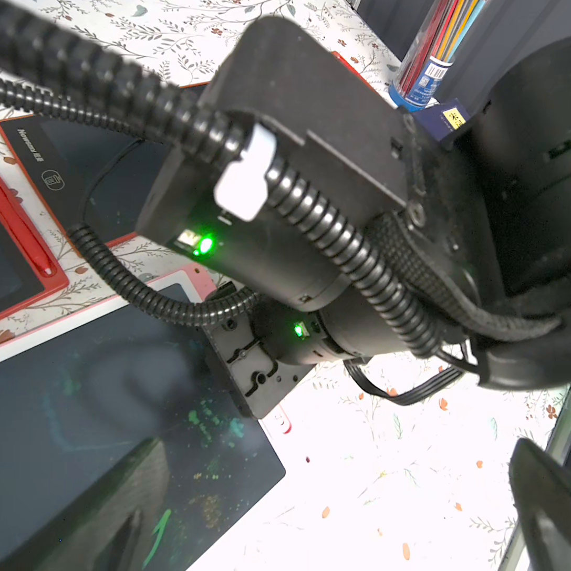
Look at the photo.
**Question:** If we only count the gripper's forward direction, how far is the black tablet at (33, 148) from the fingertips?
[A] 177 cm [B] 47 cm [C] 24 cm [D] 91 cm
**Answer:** [C]

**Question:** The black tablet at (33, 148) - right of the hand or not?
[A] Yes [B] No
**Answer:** [B]

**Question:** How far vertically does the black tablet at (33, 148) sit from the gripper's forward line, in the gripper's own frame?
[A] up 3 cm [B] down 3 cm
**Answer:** [A]

